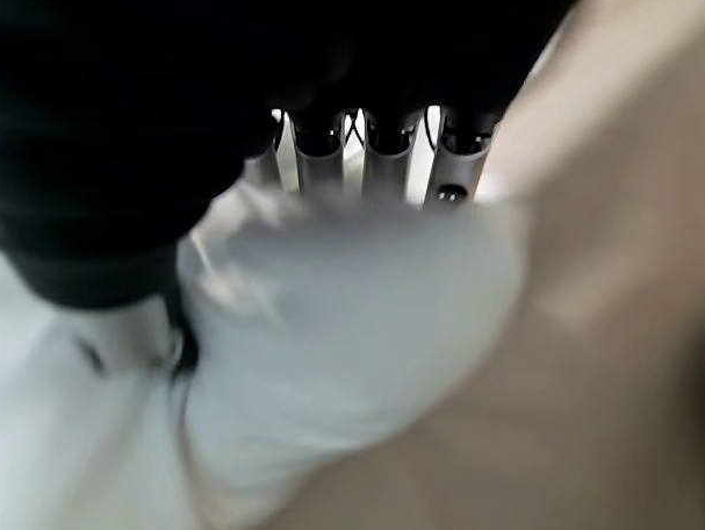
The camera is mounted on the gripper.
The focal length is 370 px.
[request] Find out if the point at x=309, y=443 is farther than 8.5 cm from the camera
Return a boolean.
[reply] true
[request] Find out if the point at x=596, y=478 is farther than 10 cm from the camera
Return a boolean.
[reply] true
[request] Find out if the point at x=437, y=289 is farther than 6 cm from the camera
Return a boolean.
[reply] true
